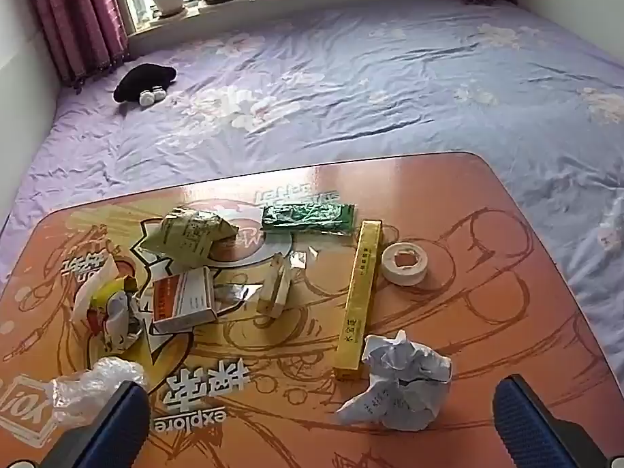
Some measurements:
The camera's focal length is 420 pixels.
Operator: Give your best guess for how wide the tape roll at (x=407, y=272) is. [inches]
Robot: 1.5
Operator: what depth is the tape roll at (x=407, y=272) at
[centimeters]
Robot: 33.7
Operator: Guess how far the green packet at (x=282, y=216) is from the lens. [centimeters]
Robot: 40.4
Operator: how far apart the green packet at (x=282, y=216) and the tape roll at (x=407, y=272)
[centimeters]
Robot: 13.7
